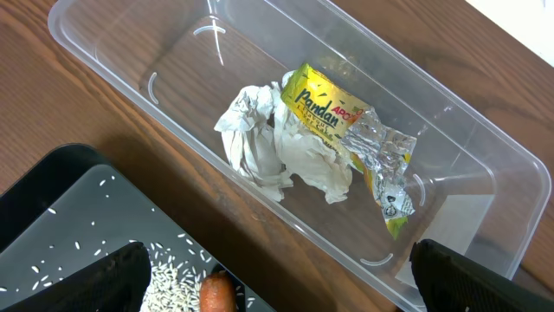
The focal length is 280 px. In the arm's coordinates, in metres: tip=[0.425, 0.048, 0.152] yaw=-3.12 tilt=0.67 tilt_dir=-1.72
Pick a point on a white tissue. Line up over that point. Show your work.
White tissue: pixel (243, 126)
Going straight down, the gripper lands at: (253, 230)
Error right in the image: about -0.012 m
Error up in the image: about 0.080 m
Image right, in the arm's axes = (cos(yaw), sin(yaw)) = (cos(-3.12), sin(-3.12)) = (-1.000, -0.022)
Image up, in the arm's axes = (-sin(yaw), cos(yaw)) = (0.022, -1.000)
Move = error right * image right + error up * image up = -0.012 * (-1.000, -0.022) + 0.080 * (0.022, -1.000) = (0.014, -0.080) m
Target = tip + move = (0.425, 0.048) + (0.014, -0.080) = (0.439, -0.032) m
Length of the move = sqrt(0.014^2 + (-0.080)^2) = 0.081 m
Lined up to begin with (within 0.02 m)? 0.081 >= 0.02, so no
